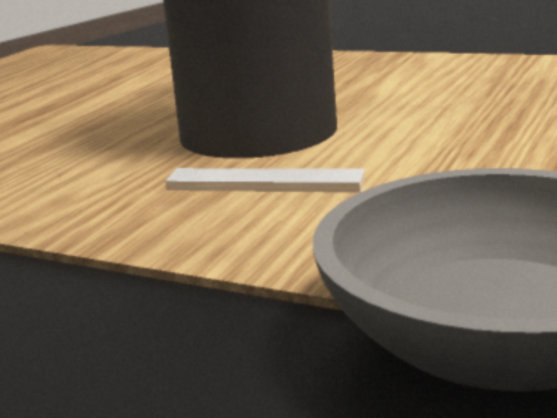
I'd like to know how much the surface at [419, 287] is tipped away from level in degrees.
Approx. 0 degrees
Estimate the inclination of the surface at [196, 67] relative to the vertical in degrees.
Approx. 0 degrees
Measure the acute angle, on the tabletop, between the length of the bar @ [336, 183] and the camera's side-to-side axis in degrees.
Approx. 13 degrees
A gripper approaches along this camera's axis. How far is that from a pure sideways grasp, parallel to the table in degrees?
Approx. 23 degrees
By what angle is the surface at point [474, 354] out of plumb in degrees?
Approx. 24 degrees
